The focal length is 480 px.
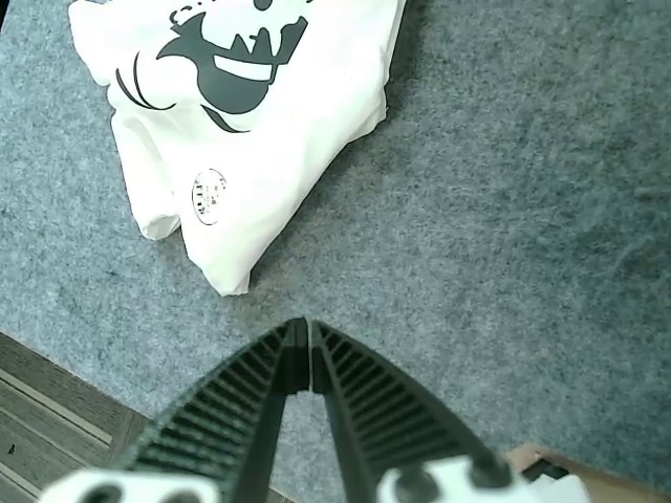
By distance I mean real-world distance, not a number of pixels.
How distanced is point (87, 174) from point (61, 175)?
0.054 feet

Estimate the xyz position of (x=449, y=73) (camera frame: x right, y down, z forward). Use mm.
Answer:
(55, -78, 215)

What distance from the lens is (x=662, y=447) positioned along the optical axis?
0.19 m

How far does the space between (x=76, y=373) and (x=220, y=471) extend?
0.730ft

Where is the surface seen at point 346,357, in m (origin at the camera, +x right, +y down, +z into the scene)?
(0.005, 0.026, 0.112)

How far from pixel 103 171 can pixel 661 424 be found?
288 mm

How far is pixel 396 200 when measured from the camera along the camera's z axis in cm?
22.0

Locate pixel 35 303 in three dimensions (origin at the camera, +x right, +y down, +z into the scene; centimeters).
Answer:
(-16.5, 3.2, 27.1)

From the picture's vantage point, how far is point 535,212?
0.677 ft

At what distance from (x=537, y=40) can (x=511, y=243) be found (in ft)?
0.29

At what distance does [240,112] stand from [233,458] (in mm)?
163

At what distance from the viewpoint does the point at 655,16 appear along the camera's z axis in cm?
19.6

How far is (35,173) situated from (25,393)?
52.7cm

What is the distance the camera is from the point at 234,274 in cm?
22.1

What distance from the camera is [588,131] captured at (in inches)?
7.95

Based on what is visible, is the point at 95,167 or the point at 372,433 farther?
the point at 95,167

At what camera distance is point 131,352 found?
255mm

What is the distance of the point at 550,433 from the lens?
204mm

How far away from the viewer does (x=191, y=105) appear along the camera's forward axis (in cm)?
21.7

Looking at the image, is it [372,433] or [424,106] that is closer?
[372,433]
